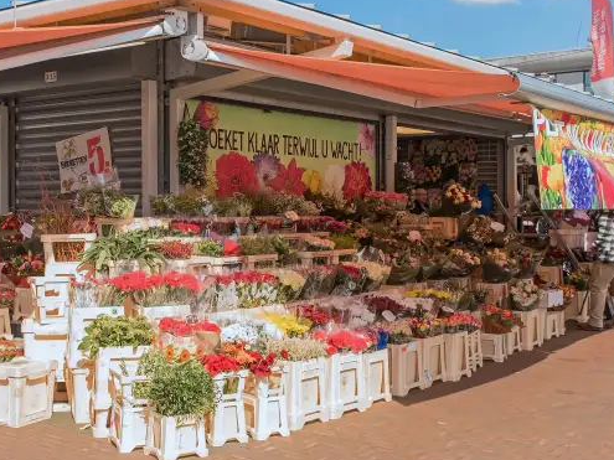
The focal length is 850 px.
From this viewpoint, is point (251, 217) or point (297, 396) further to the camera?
point (251, 217)

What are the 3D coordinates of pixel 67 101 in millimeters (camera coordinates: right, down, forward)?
(-2706, -1464, 9369)

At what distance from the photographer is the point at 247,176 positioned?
31.9 ft

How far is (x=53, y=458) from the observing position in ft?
18.3

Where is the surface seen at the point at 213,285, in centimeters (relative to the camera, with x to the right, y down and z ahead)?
(-79, 48, 716)

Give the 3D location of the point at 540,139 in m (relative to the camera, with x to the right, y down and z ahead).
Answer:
(1.97, -0.77, 7.50)

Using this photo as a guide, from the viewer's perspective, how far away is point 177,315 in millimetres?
6799

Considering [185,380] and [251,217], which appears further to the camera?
[251,217]

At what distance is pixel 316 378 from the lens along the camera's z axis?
21.9 feet

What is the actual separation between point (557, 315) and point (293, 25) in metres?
6.21

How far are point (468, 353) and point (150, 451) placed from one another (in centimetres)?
409

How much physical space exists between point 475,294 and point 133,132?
13.8 ft

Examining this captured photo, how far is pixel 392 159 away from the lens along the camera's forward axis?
490 inches

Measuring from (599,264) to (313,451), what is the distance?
740 cm

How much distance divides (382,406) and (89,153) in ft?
13.8

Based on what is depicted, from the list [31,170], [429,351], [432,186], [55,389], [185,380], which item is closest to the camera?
[185,380]

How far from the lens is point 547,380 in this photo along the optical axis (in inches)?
341

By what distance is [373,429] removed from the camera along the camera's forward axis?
662 cm

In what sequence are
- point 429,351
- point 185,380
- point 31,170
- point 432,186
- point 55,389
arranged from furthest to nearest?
point 432,186 > point 31,170 > point 429,351 > point 55,389 > point 185,380

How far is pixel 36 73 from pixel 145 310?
3811 millimetres

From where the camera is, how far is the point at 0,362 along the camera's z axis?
6.57 meters

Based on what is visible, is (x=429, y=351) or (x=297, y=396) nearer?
(x=297, y=396)

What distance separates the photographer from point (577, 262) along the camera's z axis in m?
13.4
